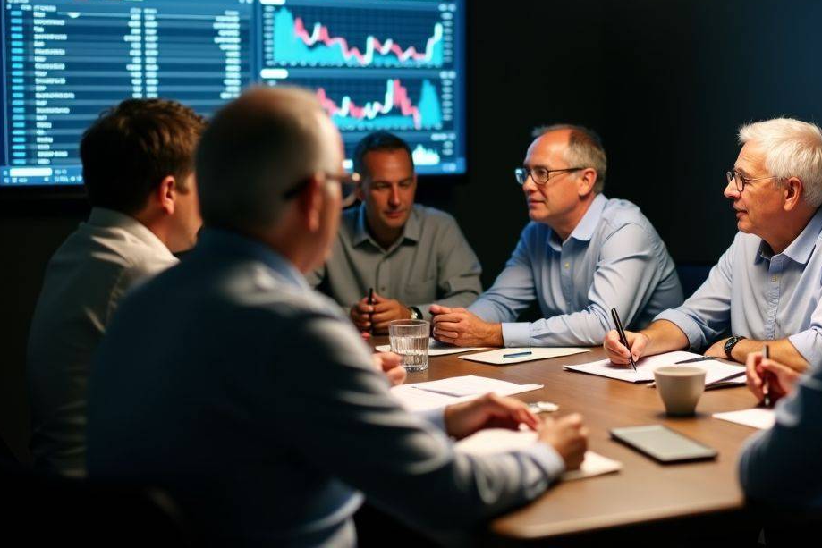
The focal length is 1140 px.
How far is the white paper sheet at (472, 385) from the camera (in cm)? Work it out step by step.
Edges: (403, 385), (542, 385)
True size ≈ 31.0 cm
Size in pixels = 542 − 403 = 139 px
Distance from the camera = focal length × true size / size in pixels = 1140 × 31.0 / 139 = 254.2 cm
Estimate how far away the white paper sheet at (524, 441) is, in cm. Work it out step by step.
Edges: (474, 433), (617, 472)
True size ≈ 25.2 cm
Size in pixels = √((617 − 474)² + (472 − 433)²) = 148 px
Distance from the camera = focal length × true size / size in pixels = 1140 × 25.2 / 148 = 194.1 cm
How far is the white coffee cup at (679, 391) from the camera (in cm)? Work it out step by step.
Edges: (654, 384), (705, 384)
True size ≈ 9.8 cm
Size in pixels = 705 − 654 = 51 px
Distance from the camera = focal length × true size / size in pixels = 1140 × 9.8 / 51 = 219.1 cm
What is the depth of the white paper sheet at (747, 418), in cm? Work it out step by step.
Edges: (712, 416), (775, 416)
True size ≈ 12.1 cm
Size in pixels = 775 − 712 = 63 px
Distance from the camera = focal length × true size / size in pixels = 1140 × 12.1 / 63 = 219.0 cm
